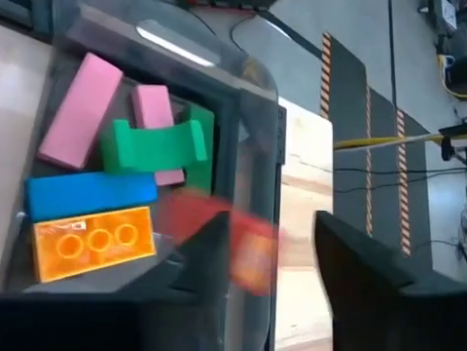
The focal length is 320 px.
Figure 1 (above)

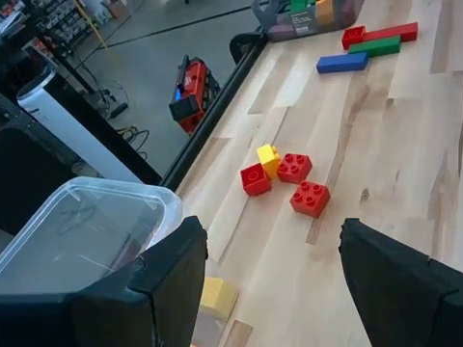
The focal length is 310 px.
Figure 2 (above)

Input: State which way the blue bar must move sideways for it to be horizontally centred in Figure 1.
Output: right
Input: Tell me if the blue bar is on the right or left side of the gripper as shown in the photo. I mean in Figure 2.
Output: right
